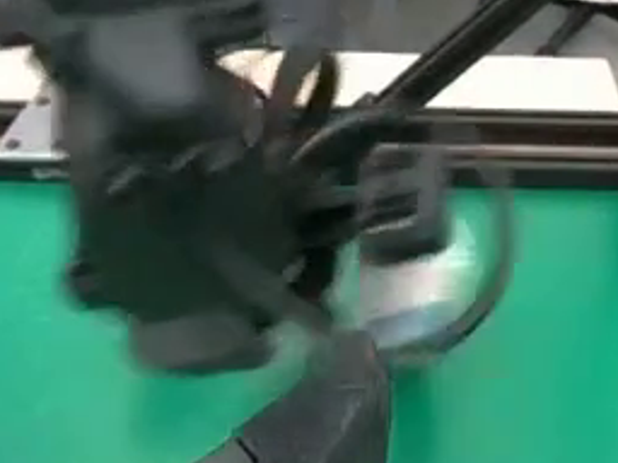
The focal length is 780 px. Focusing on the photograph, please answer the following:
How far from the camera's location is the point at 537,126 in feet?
1.792

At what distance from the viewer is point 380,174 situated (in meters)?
0.336

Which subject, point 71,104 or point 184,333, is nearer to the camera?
point 71,104

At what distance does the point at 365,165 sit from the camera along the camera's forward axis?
34.3cm

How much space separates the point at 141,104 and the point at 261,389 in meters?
0.230

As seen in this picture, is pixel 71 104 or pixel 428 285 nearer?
pixel 71 104

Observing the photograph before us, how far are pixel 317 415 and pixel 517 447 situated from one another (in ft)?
1.055

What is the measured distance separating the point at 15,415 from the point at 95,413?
0.128 ft

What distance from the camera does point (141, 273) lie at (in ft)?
0.792

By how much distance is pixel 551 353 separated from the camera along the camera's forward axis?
0.414m

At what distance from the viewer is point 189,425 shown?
0.402 m

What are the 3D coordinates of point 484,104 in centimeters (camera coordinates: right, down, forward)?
(13.7, -9.8, 59.5)

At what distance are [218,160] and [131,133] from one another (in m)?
0.024

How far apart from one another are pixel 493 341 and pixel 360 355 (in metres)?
0.343

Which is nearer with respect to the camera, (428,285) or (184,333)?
(184,333)

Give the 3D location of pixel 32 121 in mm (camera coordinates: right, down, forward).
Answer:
(-188, -76, 584)

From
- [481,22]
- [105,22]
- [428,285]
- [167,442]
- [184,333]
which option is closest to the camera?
[105,22]

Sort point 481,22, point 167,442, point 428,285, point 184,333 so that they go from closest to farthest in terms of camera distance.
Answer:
point 184,333 < point 428,285 < point 167,442 < point 481,22

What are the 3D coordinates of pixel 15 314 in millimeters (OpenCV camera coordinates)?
(-160, 47, 470)

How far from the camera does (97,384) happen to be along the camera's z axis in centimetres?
42.6

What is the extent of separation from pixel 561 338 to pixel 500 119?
0.639 feet

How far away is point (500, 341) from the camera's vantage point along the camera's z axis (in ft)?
1.388

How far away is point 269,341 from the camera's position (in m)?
0.296
